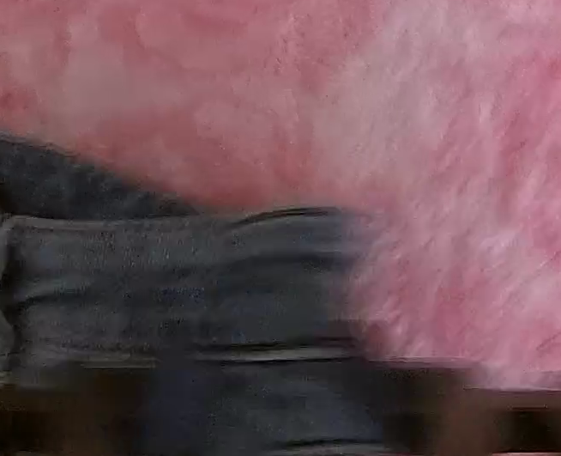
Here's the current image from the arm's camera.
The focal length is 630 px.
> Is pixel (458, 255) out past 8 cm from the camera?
yes
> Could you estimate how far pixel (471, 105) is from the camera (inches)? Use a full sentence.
From the viewpoint of this photo, pixel (471, 105) is 7.6 in away.
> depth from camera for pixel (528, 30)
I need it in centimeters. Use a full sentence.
Relative to the camera, pixel (528, 30) sits at a depth of 19.2 cm.
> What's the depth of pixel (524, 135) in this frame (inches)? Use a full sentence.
Along the camera's viewing axis, pixel (524, 135) is 7.3 in out.
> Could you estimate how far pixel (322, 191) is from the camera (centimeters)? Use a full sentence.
The camera sees pixel (322, 191) at a depth of 20.6 cm.
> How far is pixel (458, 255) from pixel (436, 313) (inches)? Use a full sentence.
The distance separating pixel (458, 255) and pixel (436, 313) is roughly 0.7 in.
